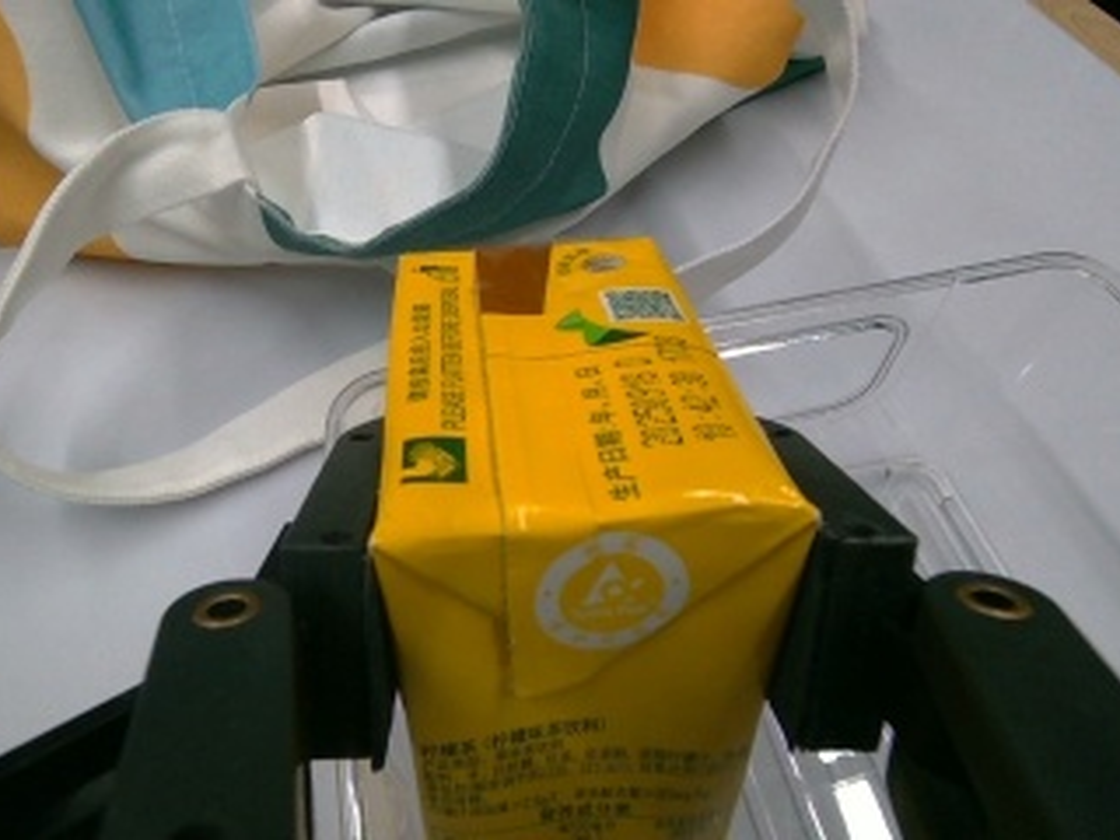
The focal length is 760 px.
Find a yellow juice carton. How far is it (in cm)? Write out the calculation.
Location: (589, 537)
Edge pixels: (372, 539), (810, 539)
Size in the image = 810 - 372 = 438 px
Actual size ≈ 3.9 cm
Depth = focal length · actual size / size in the image = 760 · 3.9 / 438 = 6.8 cm
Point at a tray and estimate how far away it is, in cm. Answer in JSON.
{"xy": [1027, 418], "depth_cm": 22.9}
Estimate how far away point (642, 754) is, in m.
0.08
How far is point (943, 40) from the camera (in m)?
0.35
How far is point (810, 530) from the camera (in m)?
0.07
